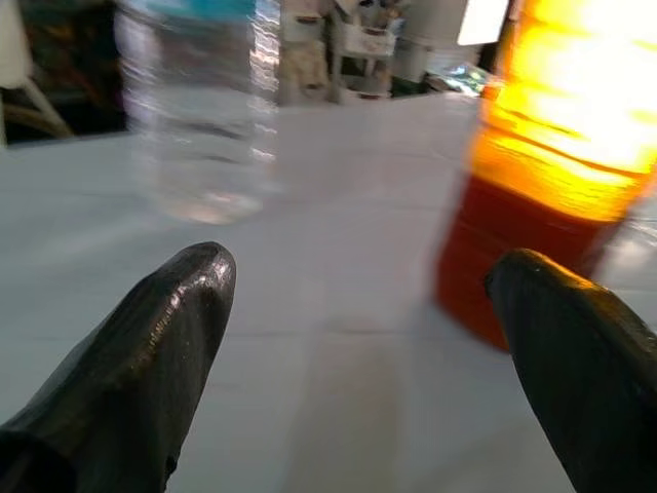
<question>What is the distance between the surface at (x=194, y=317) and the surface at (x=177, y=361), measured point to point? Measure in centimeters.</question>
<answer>Approximately 1.1 cm</answer>
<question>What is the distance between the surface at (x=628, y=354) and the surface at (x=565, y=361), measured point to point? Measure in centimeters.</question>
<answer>Approximately 1.3 cm</answer>
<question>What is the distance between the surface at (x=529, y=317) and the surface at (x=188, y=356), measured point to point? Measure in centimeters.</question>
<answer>Approximately 6.7 cm</answer>
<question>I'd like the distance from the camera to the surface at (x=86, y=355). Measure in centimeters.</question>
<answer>Approximately 5.9 cm</answer>
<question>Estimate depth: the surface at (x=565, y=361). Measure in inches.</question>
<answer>Approximately 2.8 in</answer>
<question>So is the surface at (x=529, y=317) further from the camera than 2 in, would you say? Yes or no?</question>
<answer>Yes</answer>
